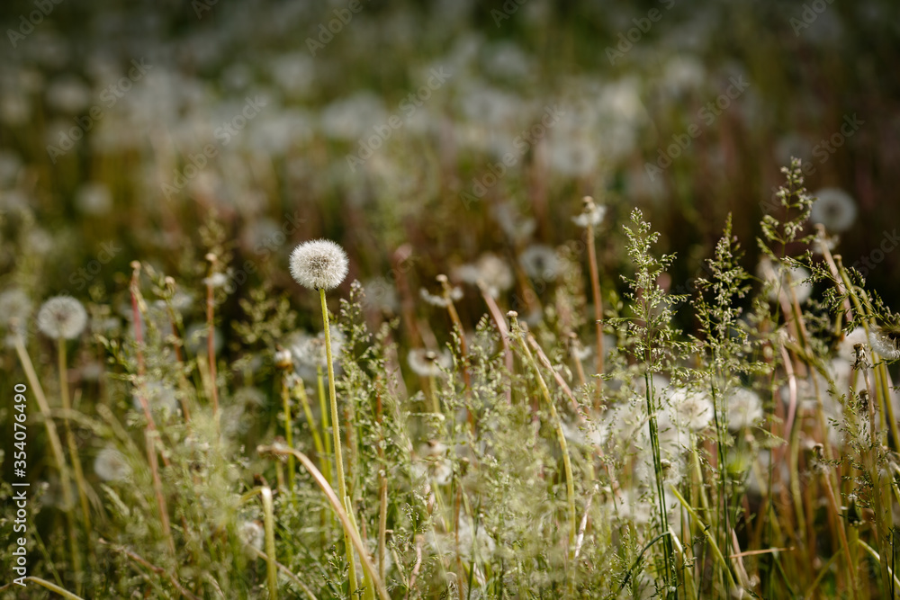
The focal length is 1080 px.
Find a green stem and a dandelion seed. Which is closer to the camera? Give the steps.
Green stem: at (288, 437), depth ≈ 91.2 cm
Dandelion seed: at (319, 264), depth ≈ 79.7 cm
Compare the depths: 79.7 < 91.2
Closer: dandelion seed
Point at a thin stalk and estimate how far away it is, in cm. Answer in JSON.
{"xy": [56, 452], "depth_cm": 103.2}
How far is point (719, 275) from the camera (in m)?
0.784
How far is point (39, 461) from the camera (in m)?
1.201
